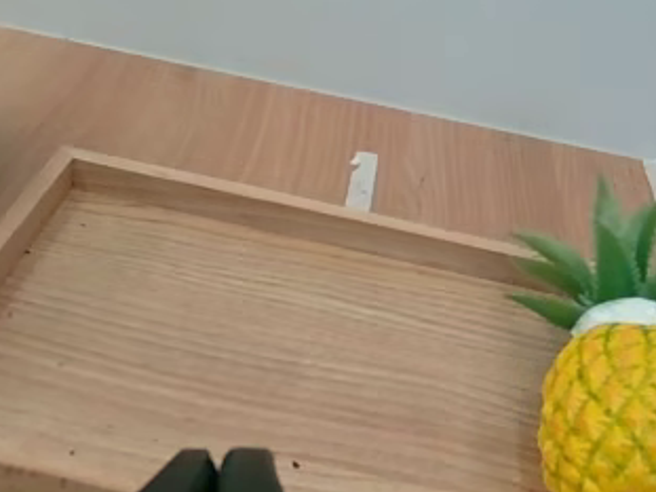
| distance camera to the point at (x=89, y=20) | 18.8 inches |
| camera depth of the point at (x=11, y=233) | 11.8 inches |
| less depth (the point at (x=545, y=450) vs the point at (x=418, y=391)) | the point at (x=545, y=450) |
| the point at (x=566, y=250) camera depth | 12.3 inches |
| farther target (the point at (x=110, y=474), the point at (x=24, y=178)) | the point at (x=24, y=178) |
| distance between the point at (x=418, y=391) and the point at (x=24, y=178) | 8.0 inches |
